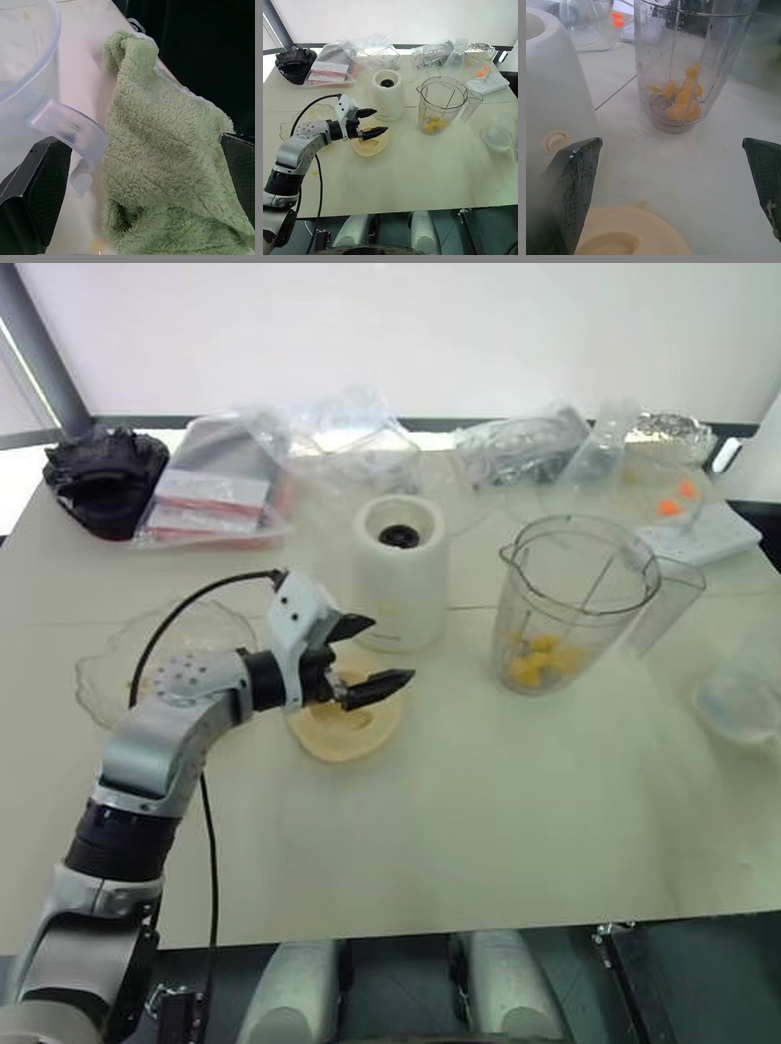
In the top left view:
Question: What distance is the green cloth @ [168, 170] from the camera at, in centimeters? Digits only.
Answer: 12.6

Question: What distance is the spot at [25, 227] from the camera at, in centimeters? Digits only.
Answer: 5.8

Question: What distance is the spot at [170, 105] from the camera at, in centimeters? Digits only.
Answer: 14.9

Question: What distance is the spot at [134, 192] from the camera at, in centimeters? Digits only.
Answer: 12.9

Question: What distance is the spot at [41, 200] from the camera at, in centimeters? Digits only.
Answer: 6.4

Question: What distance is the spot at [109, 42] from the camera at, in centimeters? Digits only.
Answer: 18.8

